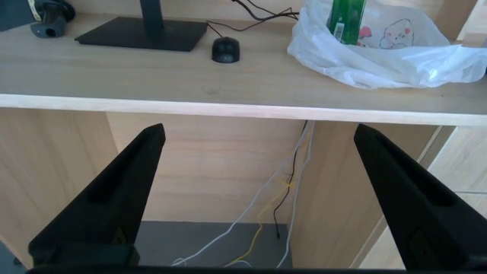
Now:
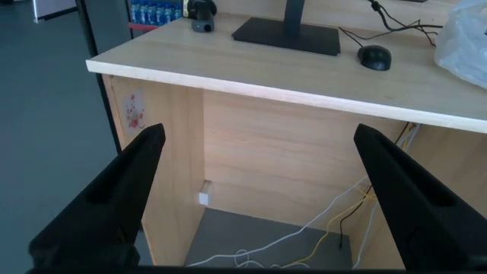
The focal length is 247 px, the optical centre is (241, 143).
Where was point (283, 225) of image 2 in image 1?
[220, 225]
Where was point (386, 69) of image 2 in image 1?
[235, 61]
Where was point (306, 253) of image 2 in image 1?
[244, 249]
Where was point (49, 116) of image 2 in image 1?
out of view
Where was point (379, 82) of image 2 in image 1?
[213, 76]
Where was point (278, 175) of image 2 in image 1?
[202, 176]
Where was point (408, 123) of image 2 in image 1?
hidden
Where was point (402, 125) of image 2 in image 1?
hidden
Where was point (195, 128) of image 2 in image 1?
[97, 140]
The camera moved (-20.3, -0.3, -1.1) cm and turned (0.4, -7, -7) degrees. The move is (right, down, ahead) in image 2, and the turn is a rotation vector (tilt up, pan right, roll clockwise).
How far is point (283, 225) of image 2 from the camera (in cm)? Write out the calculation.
Same point in image 1: (220, 225)
Lens distortion: small
Without the rotation = (220, 225) rotated by (-0.4, 7, 7) degrees = (240, 225)
Disparity in x = 240 - 283 = -43 px
Pixels from centre = 240 - 241 = -1 px
Depth = (focal length * move right - pixels from centre * move ahead) / disparity = (247 * (-20.3) - (-1) * (-1.1)) / (-43) = (-5014.1 - 1.1) / (-43) = -5015.2 / (-43) = 116.6 cm
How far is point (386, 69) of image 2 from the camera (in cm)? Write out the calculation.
Same point in image 1: (235, 61)
Lens distortion: small
Without the rotation = (235, 61) rotated by (-0.4, 7, 7) degrees = (275, 64)
Disparity in x = 275 - 386 = -111 px
Pixels from centre = 275 - 241 = 34 px
Depth = (focal length * move right - pixels from centre * move ahead) / disparity = (247 * (-20.3) - 34 * (-1.1)) / (-111) = (-5014.1 - (-37.4)) / (-111) = -4976.7 / (-111) = 44.8 cm
